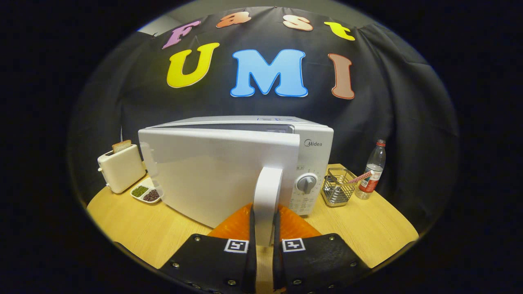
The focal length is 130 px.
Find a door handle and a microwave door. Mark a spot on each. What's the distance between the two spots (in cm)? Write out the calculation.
Door handle: at (267, 196), depth ≈ 11.1 cm
Microwave door: at (213, 171), depth ≈ 14.4 cm
Difference across the image ≈ 6.5 cm
Depth difference = 14.4 − 11.1 = 3.3 cm
Straight-line distance = √(difference across the image² + depth difference²) = √(6.5² + 3.3²) = 7.3 cm
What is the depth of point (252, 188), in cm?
14.0
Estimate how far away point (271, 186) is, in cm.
11.4
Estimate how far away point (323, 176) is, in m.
0.231
